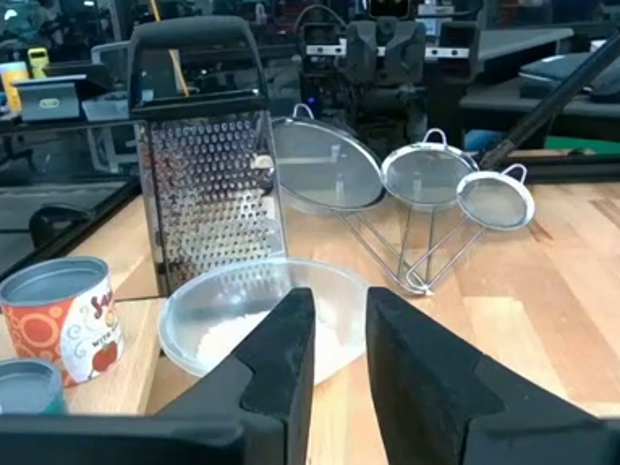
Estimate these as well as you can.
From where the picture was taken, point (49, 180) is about 3925 millimeters away.
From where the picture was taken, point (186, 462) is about 36 millimeters away.
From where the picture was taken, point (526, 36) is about 1215 millimeters away.
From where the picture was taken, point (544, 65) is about 1052 millimeters away.
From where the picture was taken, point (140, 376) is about 315 millimeters away.
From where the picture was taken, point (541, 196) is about 699 millimeters away.
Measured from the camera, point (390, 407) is 88 millimeters away.
